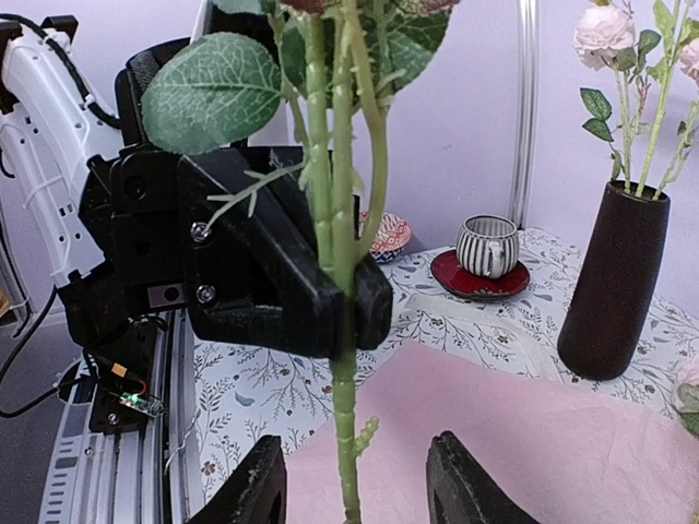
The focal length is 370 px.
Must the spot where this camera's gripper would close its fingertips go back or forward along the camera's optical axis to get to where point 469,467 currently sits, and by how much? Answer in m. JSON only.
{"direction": "back", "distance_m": 0.023}

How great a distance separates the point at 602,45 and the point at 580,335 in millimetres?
309

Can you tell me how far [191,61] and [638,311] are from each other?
413 millimetres

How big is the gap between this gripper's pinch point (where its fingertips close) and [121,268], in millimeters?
105

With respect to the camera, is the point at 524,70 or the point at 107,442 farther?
the point at 524,70

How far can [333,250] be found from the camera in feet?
0.246

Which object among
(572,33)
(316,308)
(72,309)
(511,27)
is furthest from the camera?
(511,27)

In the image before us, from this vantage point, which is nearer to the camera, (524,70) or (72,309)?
(72,309)

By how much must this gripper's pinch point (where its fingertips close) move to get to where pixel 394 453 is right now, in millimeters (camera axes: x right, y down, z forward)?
(38, 121, 207)

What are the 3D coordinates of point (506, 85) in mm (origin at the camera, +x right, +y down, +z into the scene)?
(315, -355, 655)

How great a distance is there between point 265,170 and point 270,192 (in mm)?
32

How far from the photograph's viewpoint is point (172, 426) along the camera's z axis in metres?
0.327

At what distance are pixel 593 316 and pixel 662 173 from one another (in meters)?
0.330

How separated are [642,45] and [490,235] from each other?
1.189 feet

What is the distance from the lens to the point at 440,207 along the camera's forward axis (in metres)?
0.723

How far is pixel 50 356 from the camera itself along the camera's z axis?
1.324ft

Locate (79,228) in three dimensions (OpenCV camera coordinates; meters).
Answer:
(-0.264, -0.030, 0.294)

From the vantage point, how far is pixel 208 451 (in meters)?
0.303

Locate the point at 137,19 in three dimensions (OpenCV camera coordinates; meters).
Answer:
(-0.316, -0.356, 0.405)

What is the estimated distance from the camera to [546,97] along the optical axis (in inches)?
24.99

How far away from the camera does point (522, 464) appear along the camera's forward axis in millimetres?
270

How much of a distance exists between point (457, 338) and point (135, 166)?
1.347 feet

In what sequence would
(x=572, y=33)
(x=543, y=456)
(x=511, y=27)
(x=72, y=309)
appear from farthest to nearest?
(x=511, y=27)
(x=572, y=33)
(x=72, y=309)
(x=543, y=456)

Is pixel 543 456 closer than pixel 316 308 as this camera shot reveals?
No

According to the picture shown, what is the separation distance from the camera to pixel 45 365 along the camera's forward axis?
1.266ft

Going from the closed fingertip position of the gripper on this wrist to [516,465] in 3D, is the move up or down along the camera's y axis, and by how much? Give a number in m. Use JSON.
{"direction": "down", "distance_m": 0.129}

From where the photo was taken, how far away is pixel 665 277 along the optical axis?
0.464 meters
